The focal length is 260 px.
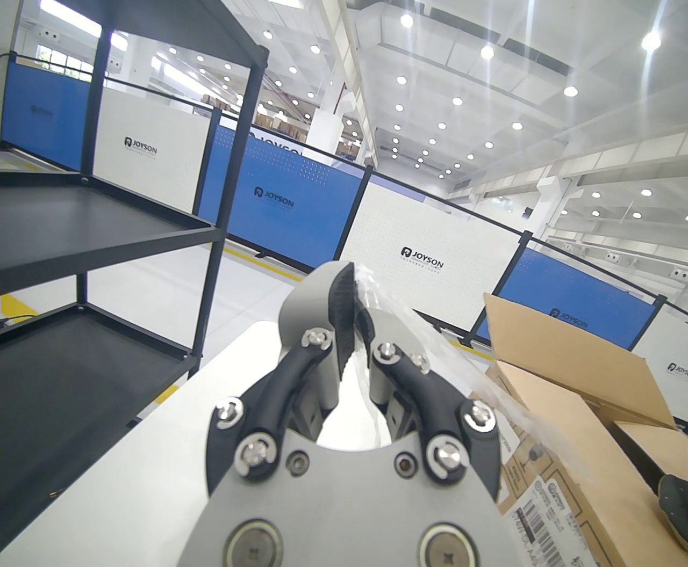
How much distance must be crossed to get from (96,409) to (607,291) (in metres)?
3.234

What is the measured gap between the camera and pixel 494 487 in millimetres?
57

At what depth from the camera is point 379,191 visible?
2.258 m

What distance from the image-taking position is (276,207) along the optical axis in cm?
241.2

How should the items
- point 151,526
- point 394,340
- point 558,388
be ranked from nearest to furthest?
1. point 394,340
2. point 151,526
3. point 558,388

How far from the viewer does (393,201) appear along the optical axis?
2.262 m

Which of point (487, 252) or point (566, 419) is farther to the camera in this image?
point (487, 252)

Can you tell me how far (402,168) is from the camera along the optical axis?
595.3 centimetres

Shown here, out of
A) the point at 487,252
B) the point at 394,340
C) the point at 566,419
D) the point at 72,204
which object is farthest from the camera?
the point at 487,252

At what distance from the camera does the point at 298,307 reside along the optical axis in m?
0.112

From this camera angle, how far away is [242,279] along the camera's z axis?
2.061 meters

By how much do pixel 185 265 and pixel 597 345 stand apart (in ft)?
7.399

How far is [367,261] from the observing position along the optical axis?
2427mm

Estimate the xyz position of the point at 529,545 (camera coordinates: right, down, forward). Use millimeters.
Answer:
(129, 193, 167)

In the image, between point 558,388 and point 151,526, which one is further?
point 558,388

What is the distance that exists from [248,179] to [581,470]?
2724 millimetres

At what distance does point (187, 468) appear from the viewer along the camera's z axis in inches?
8.96

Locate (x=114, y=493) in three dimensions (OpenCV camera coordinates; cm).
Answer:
(-19.2, 17.0, 18.8)

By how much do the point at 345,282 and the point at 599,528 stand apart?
0.211 metres

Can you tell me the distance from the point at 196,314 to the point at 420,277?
1.814 m

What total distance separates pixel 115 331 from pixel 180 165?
237.5cm

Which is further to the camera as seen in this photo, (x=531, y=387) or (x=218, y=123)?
(x=218, y=123)

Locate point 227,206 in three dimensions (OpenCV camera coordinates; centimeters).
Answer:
(-26.2, -16.2, 53.3)
